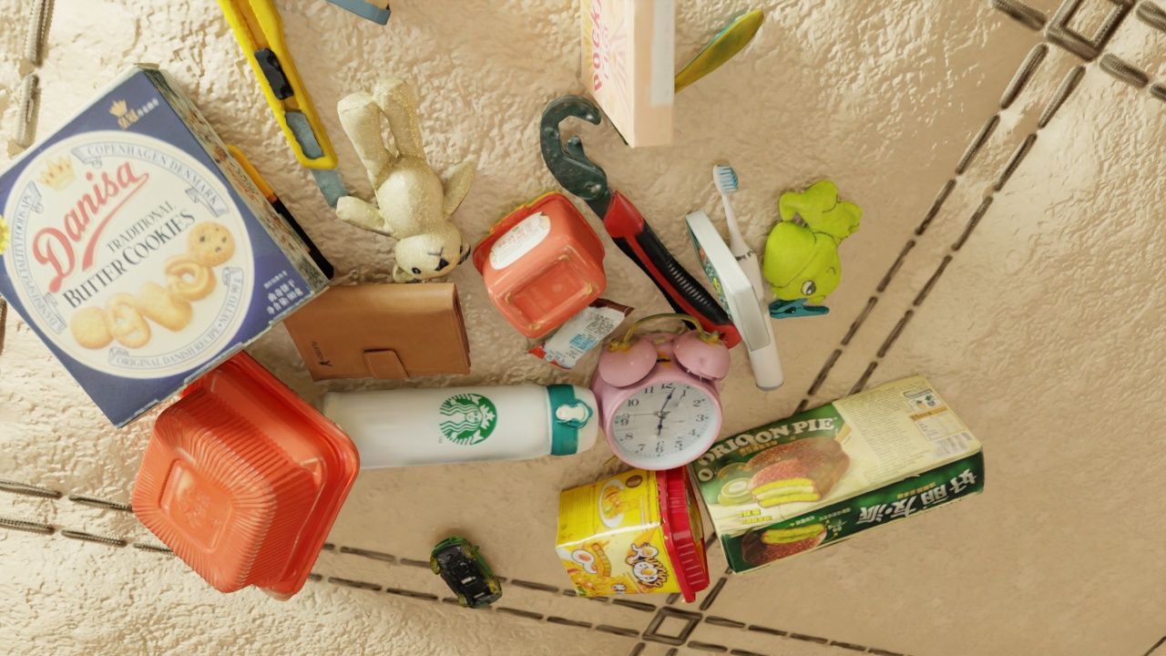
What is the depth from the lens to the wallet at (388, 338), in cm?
64.8
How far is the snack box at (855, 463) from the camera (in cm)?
77.0
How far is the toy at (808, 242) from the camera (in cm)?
69.0
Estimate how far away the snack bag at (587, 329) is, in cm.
68.5
